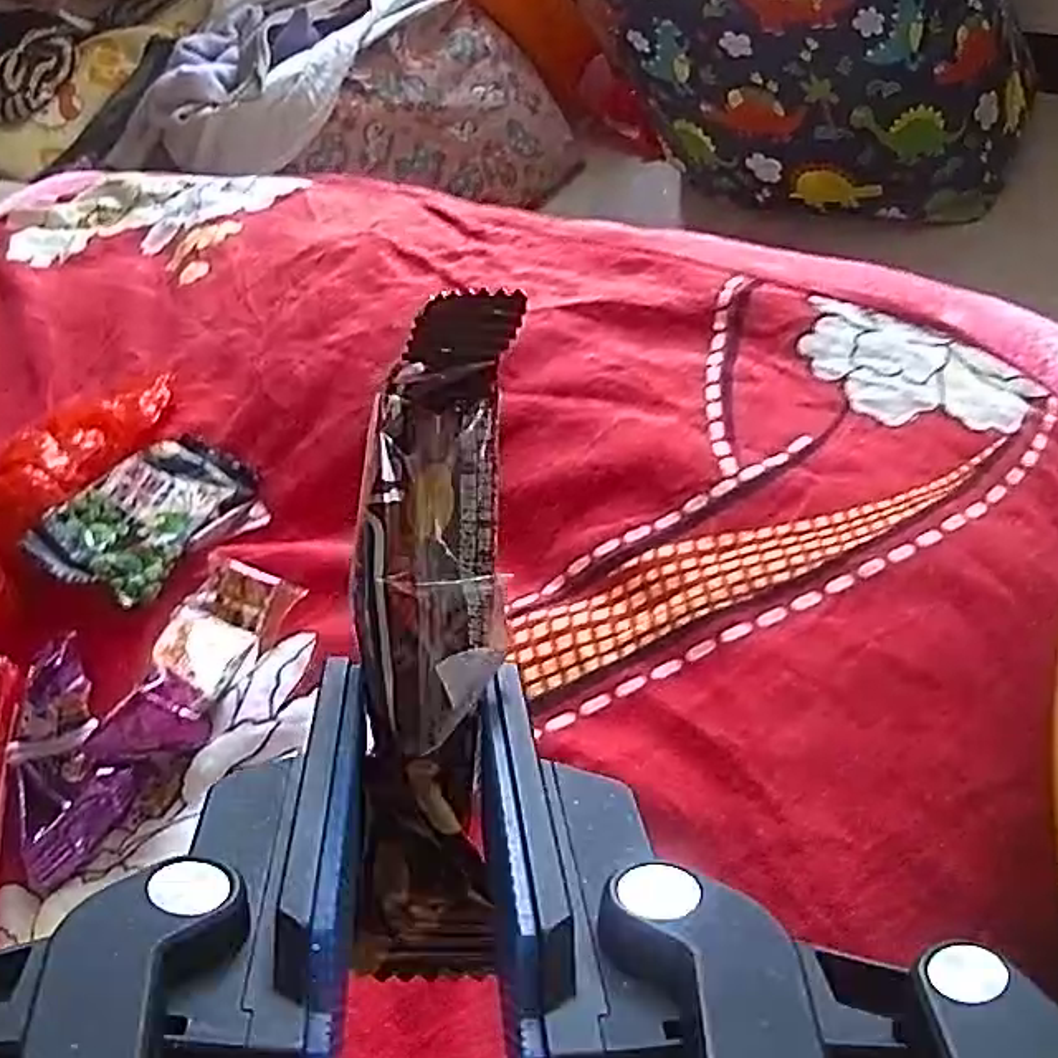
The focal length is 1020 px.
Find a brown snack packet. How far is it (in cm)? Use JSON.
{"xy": [432, 455], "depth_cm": 11.9}
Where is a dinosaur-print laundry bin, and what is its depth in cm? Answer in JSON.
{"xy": [827, 53], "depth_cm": 99.1}
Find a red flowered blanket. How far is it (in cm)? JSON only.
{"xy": [800, 500], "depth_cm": 25.3}
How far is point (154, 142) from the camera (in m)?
1.455
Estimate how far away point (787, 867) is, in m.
0.188
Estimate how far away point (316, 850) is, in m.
0.086
